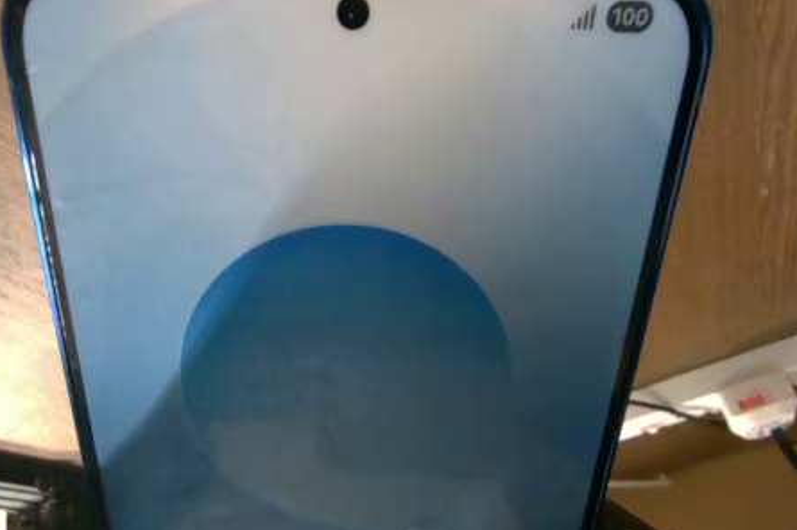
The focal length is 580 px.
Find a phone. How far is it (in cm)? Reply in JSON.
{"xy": [355, 178], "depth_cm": 6.6}
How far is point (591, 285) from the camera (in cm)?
7.0
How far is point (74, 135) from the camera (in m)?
0.065
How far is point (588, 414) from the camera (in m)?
0.077
